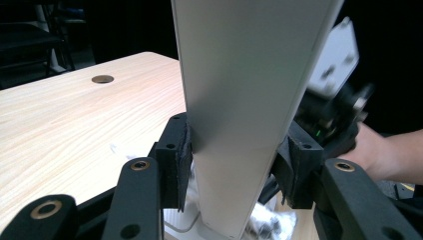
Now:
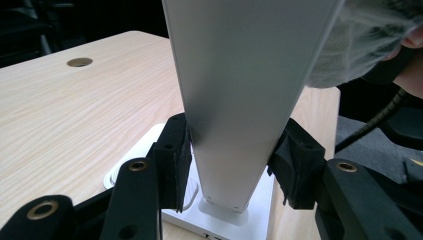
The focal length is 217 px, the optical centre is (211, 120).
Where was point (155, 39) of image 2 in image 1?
[168, 61]
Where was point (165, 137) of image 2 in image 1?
on the gripper
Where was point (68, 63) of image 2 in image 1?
[92, 79]
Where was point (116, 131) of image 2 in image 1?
[141, 144]
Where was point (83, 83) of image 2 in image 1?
[107, 99]
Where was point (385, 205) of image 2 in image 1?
on the gripper
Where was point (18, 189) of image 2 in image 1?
[63, 190]
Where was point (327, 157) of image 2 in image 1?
hidden
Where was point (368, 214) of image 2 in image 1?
on the gripper
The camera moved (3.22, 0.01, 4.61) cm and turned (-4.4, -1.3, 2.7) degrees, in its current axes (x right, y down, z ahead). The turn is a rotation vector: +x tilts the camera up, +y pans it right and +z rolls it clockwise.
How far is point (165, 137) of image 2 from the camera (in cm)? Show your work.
Same point in image 1: it moves with the camera, so can't triangulate
Estimated depth ≈ 8.4 cm
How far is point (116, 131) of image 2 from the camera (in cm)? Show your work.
Same point in image 1: (141, 144)
Lens distortion: small
Without the rotation = (141, 144) rotated by (4.4, 1.3, -2.7) degrees = (148, 130)
Disparity in x = 148 - 116 = 32 px
Pixels from centre = 148 - 211 = -63 px
Depth = (focal length * move right - pixels from centre * move ahead) / disparity = (217 * 3.22 - (-63) * 4.61) / 32 = (698.74 - (-290.43)) / 32 = 989.17 / 32 = 30.9 cm
